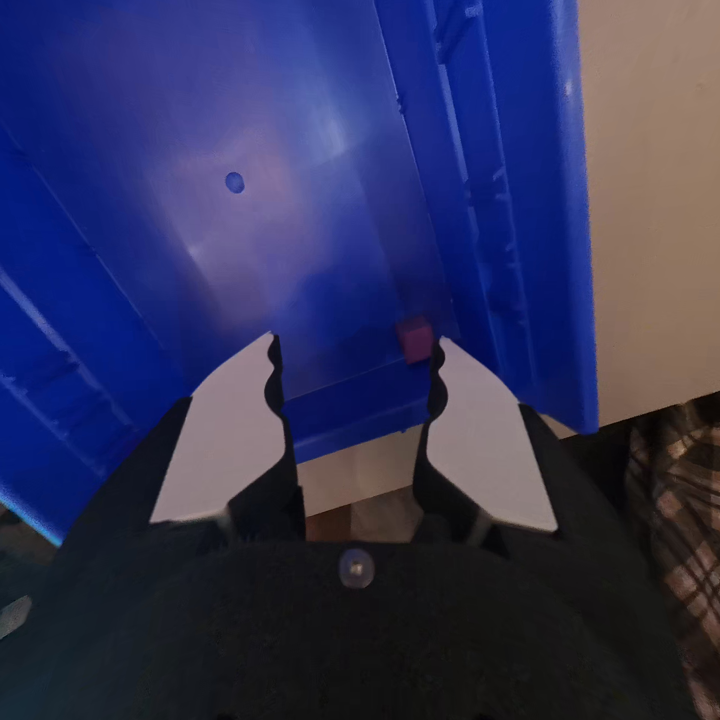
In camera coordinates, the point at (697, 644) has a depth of 232 mm.
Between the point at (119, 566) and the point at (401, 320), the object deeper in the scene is the point at (401, 320).
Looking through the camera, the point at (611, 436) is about 306 mm away.
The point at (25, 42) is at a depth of 135 mm.
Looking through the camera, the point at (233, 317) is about 190 mm away.
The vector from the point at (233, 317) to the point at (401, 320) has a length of 106 mm.
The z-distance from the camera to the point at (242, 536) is 66 mm.
